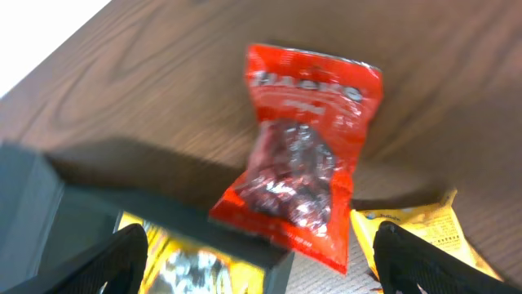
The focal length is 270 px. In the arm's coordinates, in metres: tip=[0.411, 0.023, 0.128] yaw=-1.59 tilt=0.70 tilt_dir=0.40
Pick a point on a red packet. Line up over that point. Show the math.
Red packet: pixel (316, 91)
Where the gripper would land: (305, 221)
Error right in the image ≈ 0.011 m
Error up in the image ≈ 0.098 m
Image right, in the arm's axes = (cos(yaw), sin(yaw)) = (cos(-1.59), sin(-1.59)) = (-0.019, -1.000)
Image up, in the arm's axes = (-sin(yaw), cos(yaw)) = (1.000, -0.019)
Move = error right · image right + error up · image up = 0.011 · (-0.019, -1.000) + 0.098 · (1.000, -0.019) = (0.098, -0.013) m
New position = tip + move = (0.411, 0.023) + (0.098, -0.013) = (0.509, 0.010) m
Distance to move = √(0.098² + (-0.013)²) = 0.099 m
Lined up to begin with (within 0.02 m)? 0.099 ≥ 0.02, so no
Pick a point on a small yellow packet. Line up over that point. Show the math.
Small yellow packet: pixel (430, 220)
Where the gripper would land: (305, 221)
Error right in the image ≈ 0.081 m
Error up in the image ≈ 0.002 m
Image right, in the arm's axes = (cos(yaw), sin(yaw)) = (cos(-1.59), sin(-1.59)) = (-0.019, -1.000)
Image up, in the arm's axes = (-sin(yaw), cos(yaw)) = (1.000, -0.019)
Move = error right · image right + error up · image up = 0.081 · (-0.019, -1.000) + 0.002 · (1.000, -0.019) = (0.000, -0.081) m
New position = tip + move = (0.411, 0.023) + (0.000, -0.081) = (0.411, -0.058) m
Distance to move = √(0.000² + (-0.081)²) = 0.081 m
Lined up to begin with (within 0.02 m)? 0.081 ≥ 0.02, so no
